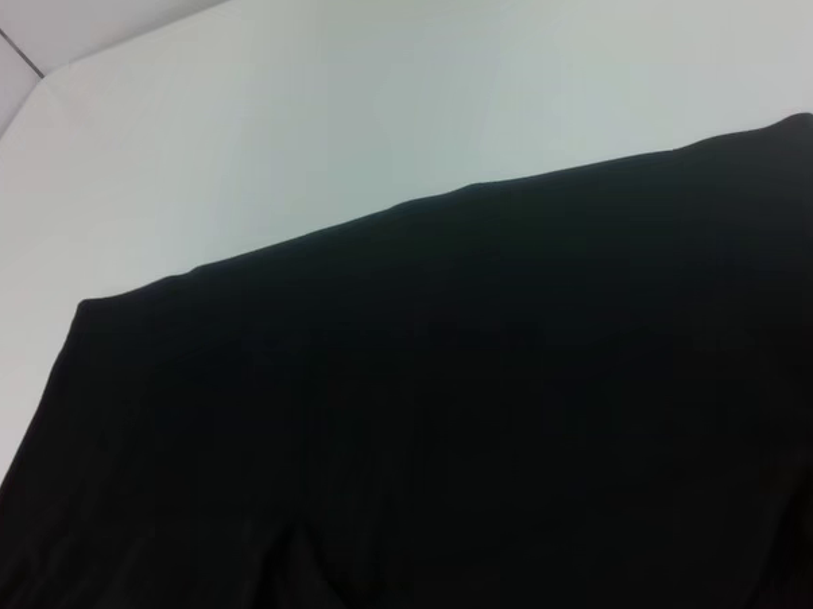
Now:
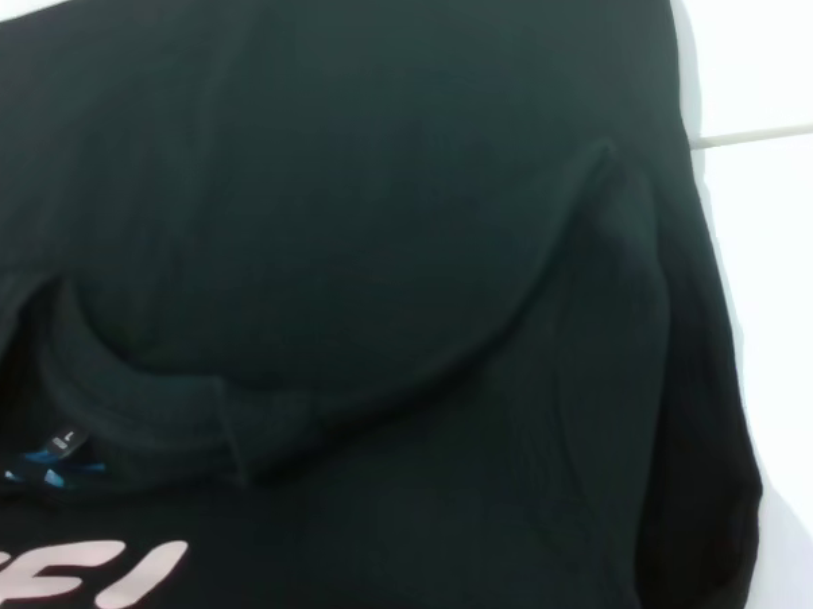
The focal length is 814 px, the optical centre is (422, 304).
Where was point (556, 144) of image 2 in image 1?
[757, 423]
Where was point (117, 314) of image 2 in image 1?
[349, 569]
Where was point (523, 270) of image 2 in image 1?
[742, 560]
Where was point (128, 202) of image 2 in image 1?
[348, 452]
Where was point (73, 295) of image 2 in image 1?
[306, 546]
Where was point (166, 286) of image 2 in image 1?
[391, 543]
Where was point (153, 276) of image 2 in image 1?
[378, 532]
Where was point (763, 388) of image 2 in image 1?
out of view
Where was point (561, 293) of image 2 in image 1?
[784, 588]
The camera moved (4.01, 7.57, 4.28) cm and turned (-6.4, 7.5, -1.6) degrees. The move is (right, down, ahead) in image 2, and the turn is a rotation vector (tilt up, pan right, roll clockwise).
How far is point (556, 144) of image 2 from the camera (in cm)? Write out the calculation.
Same point in image 1: (757, 423)
Lens distortion: small
With the camera's turn undone = (757, 423) rotated by (6.4, -7.5, 1.6) degrees = (633, 335)
Parallax in y = 335 - 144 = 191 px
Pixels from centre = 335 - 304 = 31 px
Depth = (focal length · move down - pixels from centre · move ahead) / parallax = (814 · 7.57 - 31 · 4.28) / 191 = (6161.98 - 132.68) / 191 = 6029.3 / 191 = 31.6 cm
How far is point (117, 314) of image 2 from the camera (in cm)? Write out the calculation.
Same point in image 1: (349, 569)
Lens distortion: small
With the camera's turn undone = (349, 569) rotated by (6.4, -7.5, 1.6) degrees = (237, 472)
Parallax in y = 472 - 314 = 158 px
Pixels from centre = 472 - 304 = 168 px
Depth = (focal length · move down - pixels from centre · move ahead) / parallax = (814 · 7.57 - 168 · 4.28) / 158 = (6161.98 - 719.04) / 158 = 5442.94 / 158 = 34.4 cm
